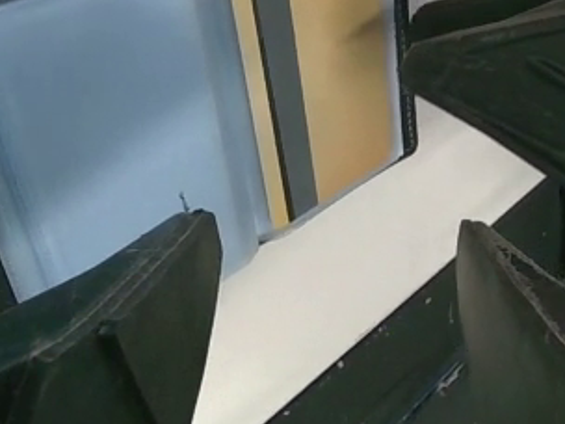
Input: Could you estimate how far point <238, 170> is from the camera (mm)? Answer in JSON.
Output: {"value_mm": 216}
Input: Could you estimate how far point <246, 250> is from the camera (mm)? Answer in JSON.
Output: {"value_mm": 230}
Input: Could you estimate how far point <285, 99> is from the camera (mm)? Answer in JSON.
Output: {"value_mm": 216}
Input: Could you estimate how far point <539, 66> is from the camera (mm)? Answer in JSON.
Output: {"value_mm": 184}
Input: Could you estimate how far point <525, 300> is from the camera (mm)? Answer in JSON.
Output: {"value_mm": 96}
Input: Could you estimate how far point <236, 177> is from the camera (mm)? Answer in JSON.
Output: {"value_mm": 216}
